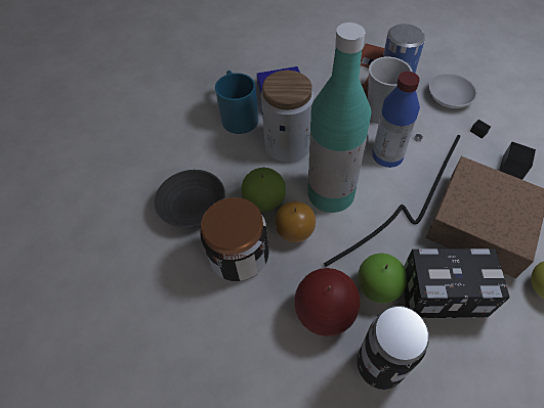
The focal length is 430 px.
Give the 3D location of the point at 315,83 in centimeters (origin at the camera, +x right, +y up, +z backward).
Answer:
(8.5, 23.8, -82.5)

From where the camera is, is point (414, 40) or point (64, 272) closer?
point (64, 272)

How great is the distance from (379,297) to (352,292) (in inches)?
1.83

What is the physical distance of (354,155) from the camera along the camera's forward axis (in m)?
0.554

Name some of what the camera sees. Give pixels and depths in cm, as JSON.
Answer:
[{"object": "bottle", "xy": [339, 126], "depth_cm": 50.4}, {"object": "box", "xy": [491, 215], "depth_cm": 58.2}]

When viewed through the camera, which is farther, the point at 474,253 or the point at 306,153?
the point at 306,153

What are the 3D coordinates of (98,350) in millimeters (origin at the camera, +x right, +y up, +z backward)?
(-213, -182, -573)

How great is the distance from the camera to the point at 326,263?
0.612 metres

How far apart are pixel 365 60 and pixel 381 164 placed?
22.9cm

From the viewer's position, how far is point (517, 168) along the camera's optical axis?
0.664 meters

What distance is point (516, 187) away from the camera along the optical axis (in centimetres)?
60.4

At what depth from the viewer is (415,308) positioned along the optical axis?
536 millimetres

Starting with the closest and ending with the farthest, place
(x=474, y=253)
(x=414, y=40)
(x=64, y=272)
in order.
(x=474, y=253)
(x=64, y=272)
(x=414, y=40)

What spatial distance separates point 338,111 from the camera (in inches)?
19.45

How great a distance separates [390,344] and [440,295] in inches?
4.75

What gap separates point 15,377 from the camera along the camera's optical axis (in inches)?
22.14

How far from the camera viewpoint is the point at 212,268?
0.612m

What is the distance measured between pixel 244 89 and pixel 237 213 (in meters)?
0.287
